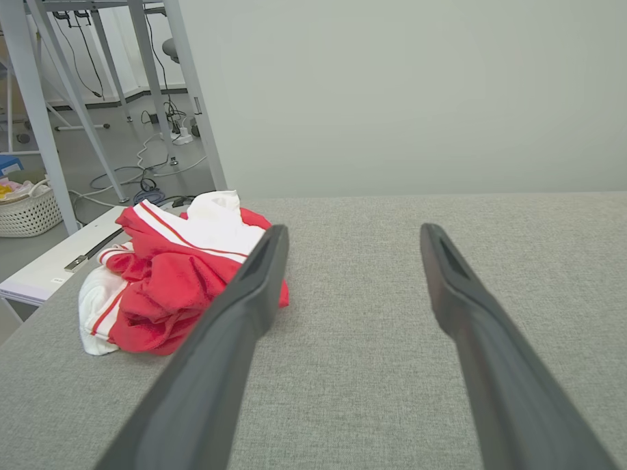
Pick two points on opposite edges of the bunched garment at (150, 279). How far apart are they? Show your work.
Physical span ≈ 19.5 cm
Endpoints: (89, 353), (223, 191)
Span in the image = √((223 - 89)² + (353 - 191)²) = 210 px
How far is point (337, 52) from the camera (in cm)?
58.6
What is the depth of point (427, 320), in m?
0.273
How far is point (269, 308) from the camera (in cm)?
8.4
